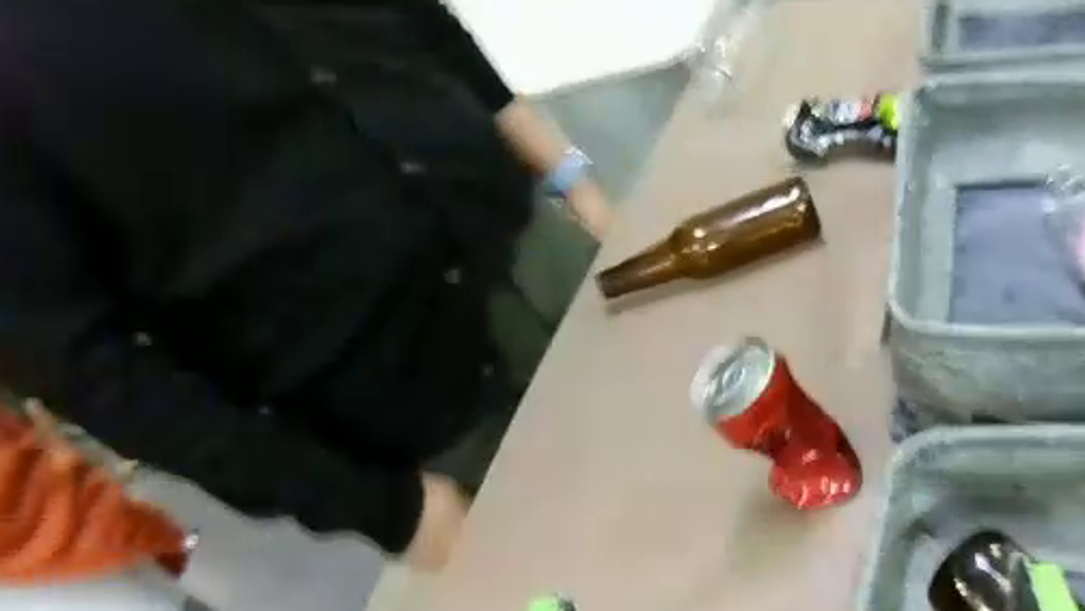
Prompt: Which is the more distant of the red can located at 745,389 and the grey basket located at 980,130?
Response: The grey basket lies farther out.

Prompt: I need the width of the red can located at 745,389.
Response: It measures about 0.044 metres.

